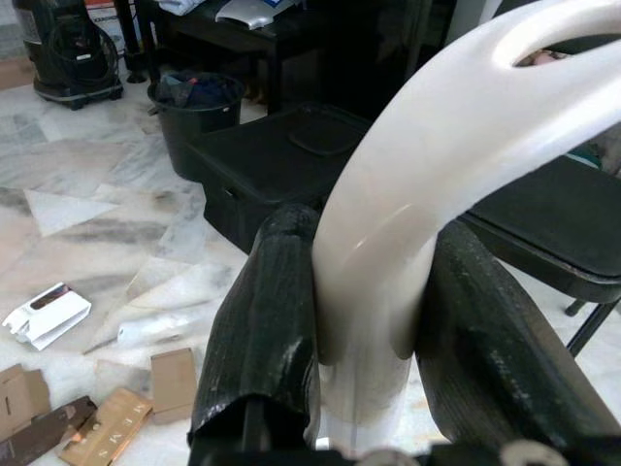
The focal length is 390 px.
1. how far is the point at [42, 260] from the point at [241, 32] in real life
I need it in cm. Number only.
78.2
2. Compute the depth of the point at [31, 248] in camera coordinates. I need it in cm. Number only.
100.2
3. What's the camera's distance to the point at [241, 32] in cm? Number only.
107.5
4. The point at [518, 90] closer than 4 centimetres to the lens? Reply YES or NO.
NO
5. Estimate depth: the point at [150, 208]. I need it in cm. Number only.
114.6
